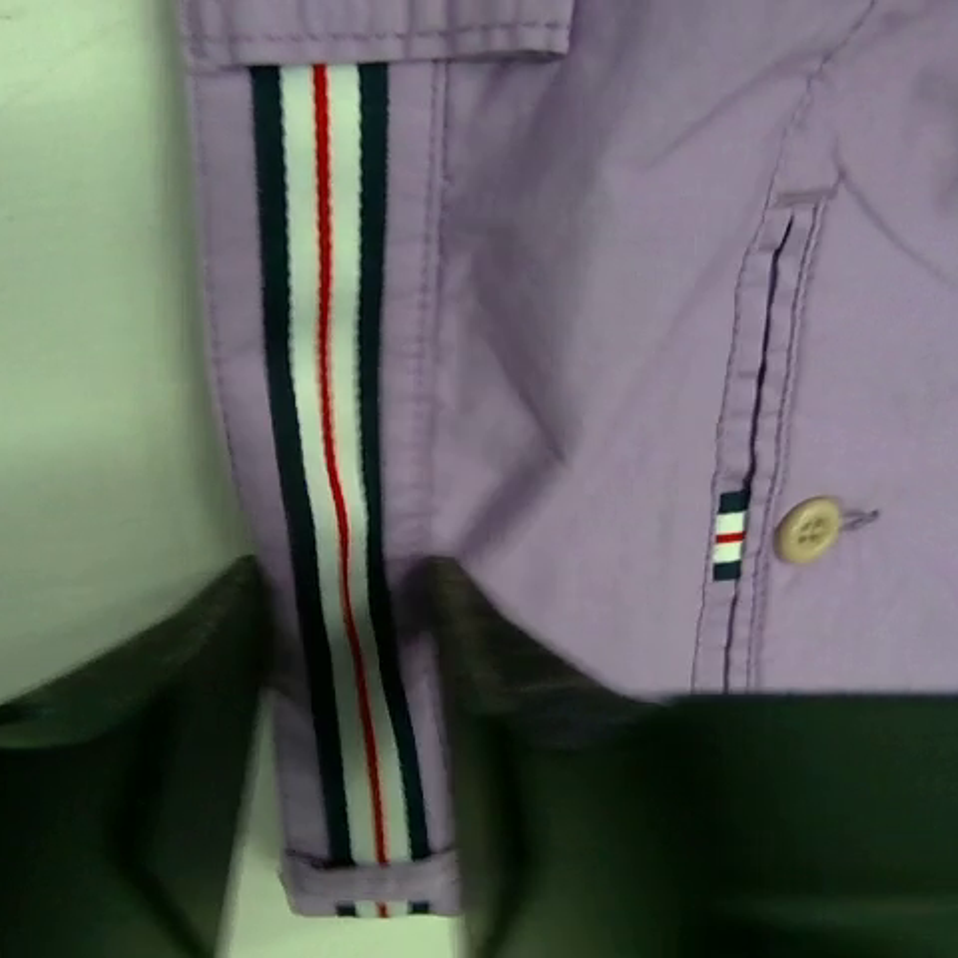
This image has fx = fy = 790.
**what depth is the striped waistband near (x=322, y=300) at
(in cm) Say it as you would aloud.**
Twelve centimetres.

